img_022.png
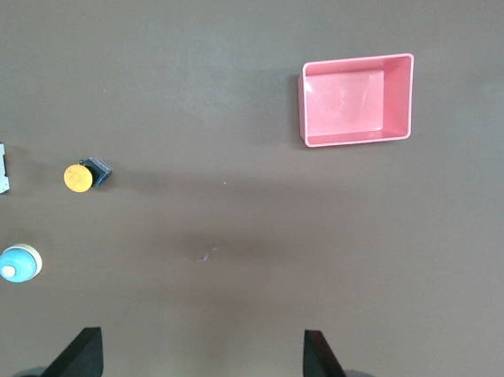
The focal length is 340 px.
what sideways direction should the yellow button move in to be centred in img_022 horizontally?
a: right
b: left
a
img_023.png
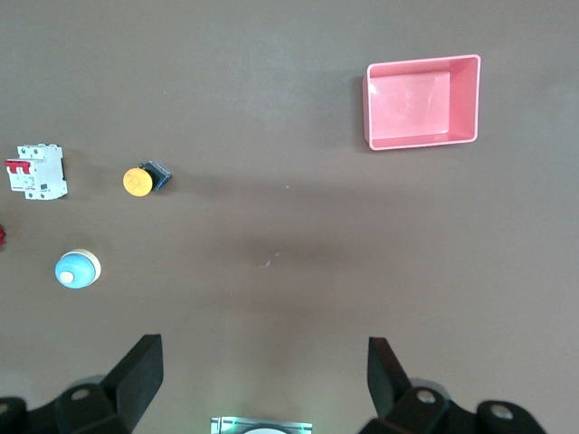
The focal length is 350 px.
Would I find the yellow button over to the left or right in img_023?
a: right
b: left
b
